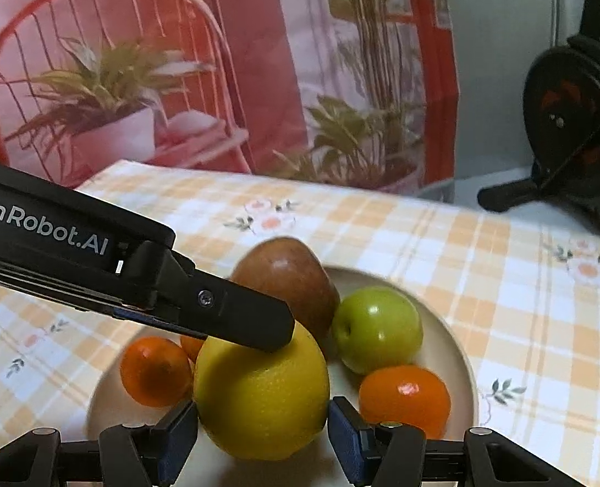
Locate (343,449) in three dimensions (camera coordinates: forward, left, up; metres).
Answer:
(0.105, -0.013, -0.058)

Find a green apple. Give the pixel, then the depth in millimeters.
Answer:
(377, 328), 185 millimeters

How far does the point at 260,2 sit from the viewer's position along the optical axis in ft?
1.980

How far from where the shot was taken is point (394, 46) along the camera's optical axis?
2.425ft

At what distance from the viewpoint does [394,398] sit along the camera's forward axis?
16.2 centimetres

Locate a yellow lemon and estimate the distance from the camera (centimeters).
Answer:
[262, 398], 12.0 centimeters

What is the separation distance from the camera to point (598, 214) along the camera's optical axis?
1036mm

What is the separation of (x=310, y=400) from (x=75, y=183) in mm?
629

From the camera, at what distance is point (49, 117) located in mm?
536

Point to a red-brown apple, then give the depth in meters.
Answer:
[286,277], 0.205 meters

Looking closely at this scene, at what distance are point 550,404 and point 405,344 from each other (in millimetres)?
92

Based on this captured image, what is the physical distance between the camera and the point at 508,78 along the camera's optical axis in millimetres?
1183

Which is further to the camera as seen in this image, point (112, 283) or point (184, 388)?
point (184, 388)

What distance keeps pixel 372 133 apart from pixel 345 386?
27.17 inches

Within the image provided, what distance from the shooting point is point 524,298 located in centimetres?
24.3

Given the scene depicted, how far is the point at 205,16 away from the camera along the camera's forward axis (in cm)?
57.7

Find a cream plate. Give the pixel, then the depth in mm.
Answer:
[457, 359], 184 mm

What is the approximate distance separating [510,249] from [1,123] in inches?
26.81

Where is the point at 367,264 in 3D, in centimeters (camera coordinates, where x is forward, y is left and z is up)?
(29.5, -4.9, -1.4)

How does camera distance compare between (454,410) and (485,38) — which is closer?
(454,410)

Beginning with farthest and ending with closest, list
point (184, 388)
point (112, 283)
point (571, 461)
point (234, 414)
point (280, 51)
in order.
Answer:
point (280, 51) → point (184, 388) → point (571, 461) → point (234, 414) → point (112, 283)
